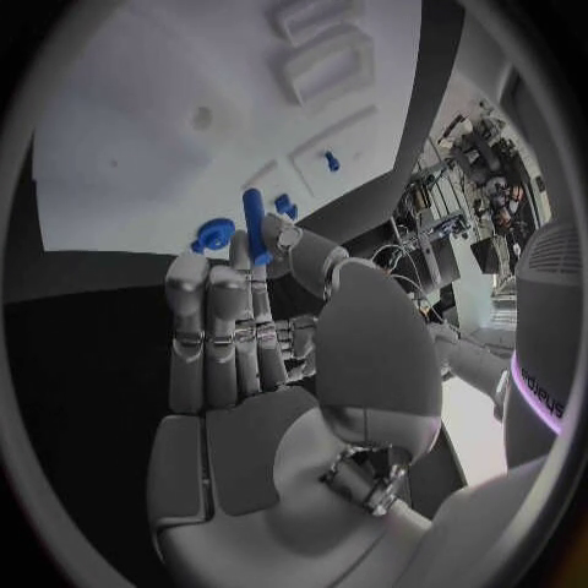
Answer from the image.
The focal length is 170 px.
Is the spot at (248, 180) nearer the camera than the spot at (164, 251) is?

yep

Along the camera's depth axis, how much farther is the spot at (414, 181) than the spot at (226, 202)? Roughly is fine. Spell it out.

seventy centimetres

What's the depth of the spot at (252, 162) in this frame? Roughly is fine. Spell it out.

sixteen centimetres

